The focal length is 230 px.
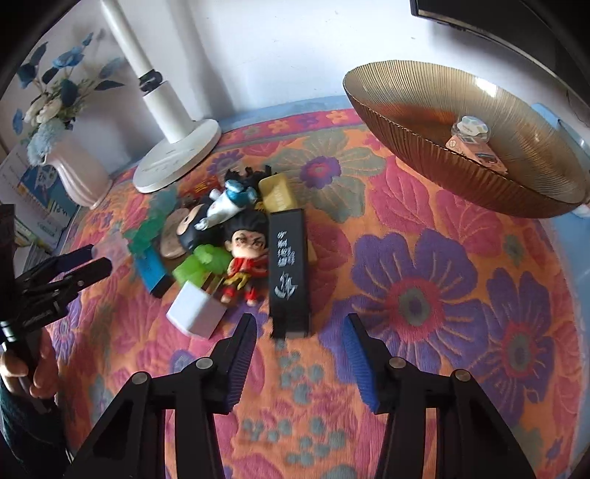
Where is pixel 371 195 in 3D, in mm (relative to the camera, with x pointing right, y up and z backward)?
(60, 53, -173)

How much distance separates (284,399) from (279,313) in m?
0.052

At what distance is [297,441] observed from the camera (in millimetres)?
101

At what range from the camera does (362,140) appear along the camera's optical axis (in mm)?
213

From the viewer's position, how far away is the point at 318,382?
117mm

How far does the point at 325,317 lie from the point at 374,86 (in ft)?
0.830

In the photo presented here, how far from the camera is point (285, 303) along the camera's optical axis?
12.9 centimetres

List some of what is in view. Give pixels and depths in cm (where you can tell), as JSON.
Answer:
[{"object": "red-clothed figurine", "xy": [245, 254], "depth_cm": 14.5}, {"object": "amber glass bowl", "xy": [461, 111]}]

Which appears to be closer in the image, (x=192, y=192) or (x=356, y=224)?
(x=356, y=224)

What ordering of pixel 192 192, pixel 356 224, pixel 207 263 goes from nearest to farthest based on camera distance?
pixel 207 263 < pixel 356 224 < pixel 192 192

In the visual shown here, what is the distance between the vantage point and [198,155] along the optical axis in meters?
0.246

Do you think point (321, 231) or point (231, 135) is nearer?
point (321, 231)

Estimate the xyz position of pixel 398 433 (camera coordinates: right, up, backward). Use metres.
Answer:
(0.028, -0.047, -0.044)

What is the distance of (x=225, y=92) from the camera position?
295mm

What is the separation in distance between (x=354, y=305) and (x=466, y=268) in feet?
0.285

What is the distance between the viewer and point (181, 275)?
0.140 meters

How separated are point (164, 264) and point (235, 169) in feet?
0.406

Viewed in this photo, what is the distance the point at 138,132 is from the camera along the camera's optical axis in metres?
0.330
